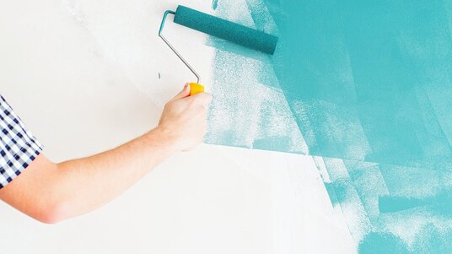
What is the distance between the camera and the paint roller (feet)? Number only.
Answer:
5.5
